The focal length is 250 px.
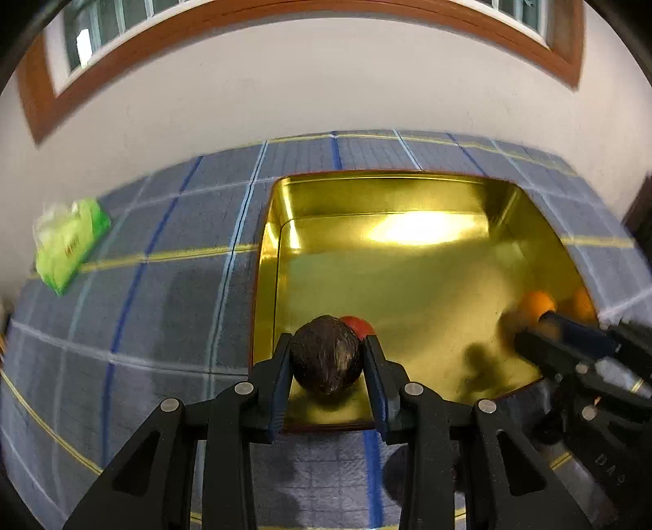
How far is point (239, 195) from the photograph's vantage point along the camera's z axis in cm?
26.1

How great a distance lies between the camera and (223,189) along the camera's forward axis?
27.0 centimetres

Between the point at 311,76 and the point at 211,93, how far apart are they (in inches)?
7.63

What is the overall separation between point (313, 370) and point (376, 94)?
0.51 metres

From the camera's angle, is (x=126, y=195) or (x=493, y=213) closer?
(x=493, y=213)

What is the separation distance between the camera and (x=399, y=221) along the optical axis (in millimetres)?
219

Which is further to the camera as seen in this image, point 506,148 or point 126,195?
point 506,148

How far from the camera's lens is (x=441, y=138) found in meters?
0.34

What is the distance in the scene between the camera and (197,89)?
334 mm

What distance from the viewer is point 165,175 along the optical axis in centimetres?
31.7

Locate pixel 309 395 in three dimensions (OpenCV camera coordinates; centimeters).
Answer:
(-1.1, 7.2, 13.8)

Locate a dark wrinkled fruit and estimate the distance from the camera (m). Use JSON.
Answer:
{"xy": [326, 355], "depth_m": 0.100}

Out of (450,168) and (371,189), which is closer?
(371,189)

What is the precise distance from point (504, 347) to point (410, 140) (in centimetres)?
32.2

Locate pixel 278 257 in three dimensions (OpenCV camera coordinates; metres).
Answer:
(-0.040, -0.014, 0.200)

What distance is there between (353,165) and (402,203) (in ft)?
0.33

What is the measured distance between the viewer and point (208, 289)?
189mm

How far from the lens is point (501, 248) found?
0.655 ft
